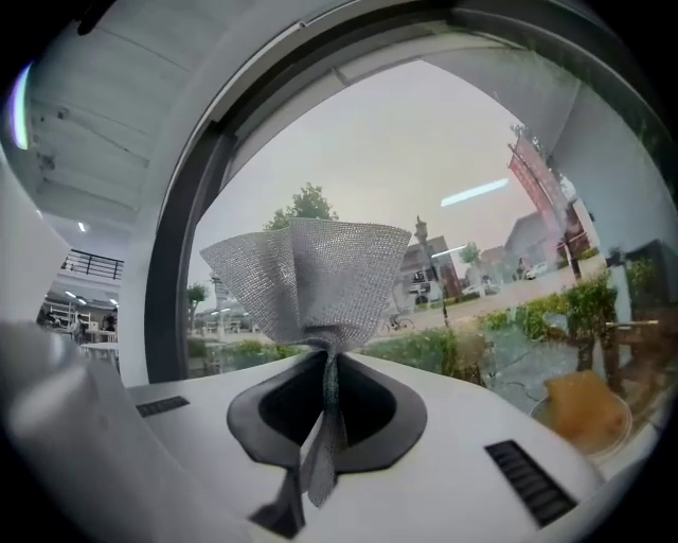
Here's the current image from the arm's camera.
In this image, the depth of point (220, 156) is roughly 72.0 centimeters.
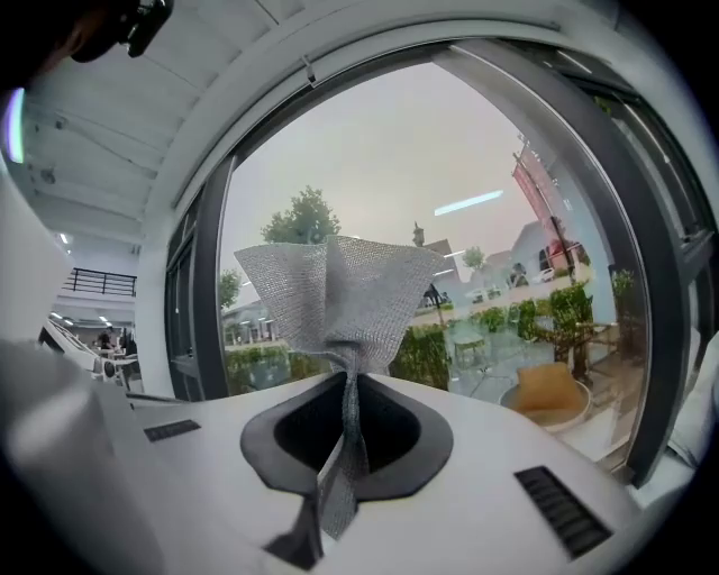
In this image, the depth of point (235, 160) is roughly 87.9 centimeters.
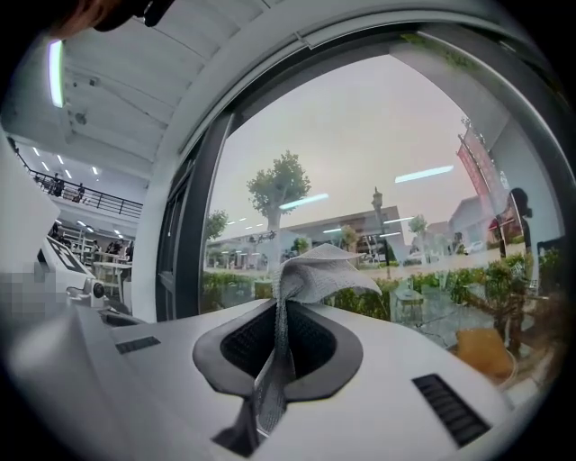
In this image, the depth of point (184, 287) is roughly 54.9 centimeters.
